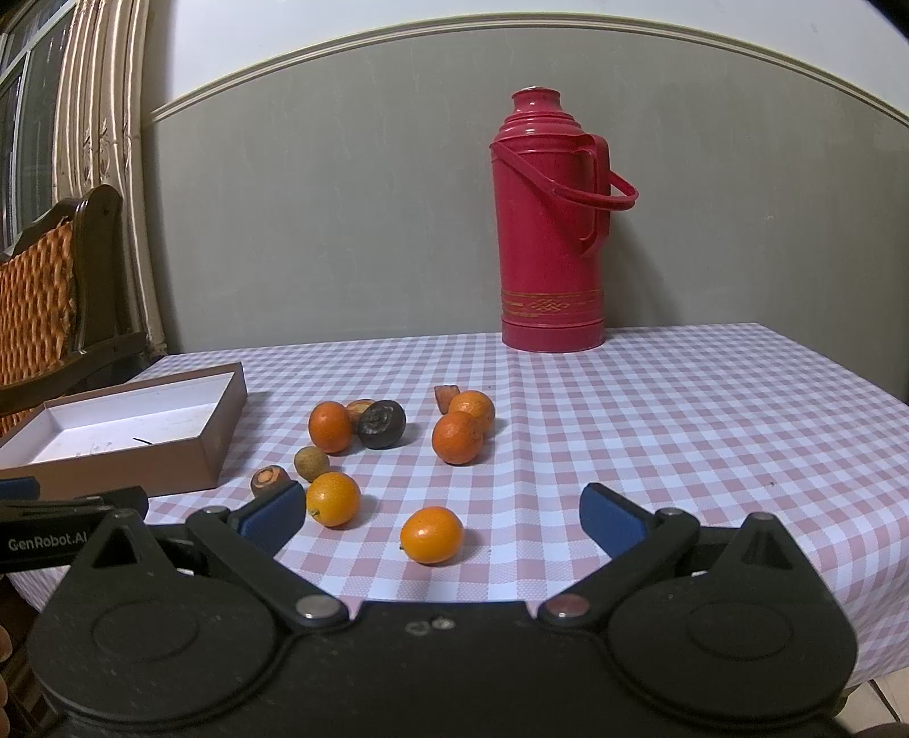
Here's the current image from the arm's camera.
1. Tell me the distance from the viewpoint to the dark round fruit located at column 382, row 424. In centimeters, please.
Maybe 32.8 cm.
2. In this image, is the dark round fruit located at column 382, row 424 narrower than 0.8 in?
No.
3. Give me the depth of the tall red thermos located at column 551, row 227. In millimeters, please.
Looks like 477 mm.
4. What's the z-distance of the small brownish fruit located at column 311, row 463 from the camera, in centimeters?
Its depth is about 28.2 cm.
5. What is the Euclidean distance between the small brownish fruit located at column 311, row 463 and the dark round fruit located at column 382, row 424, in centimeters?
It's about 6.8 cm.
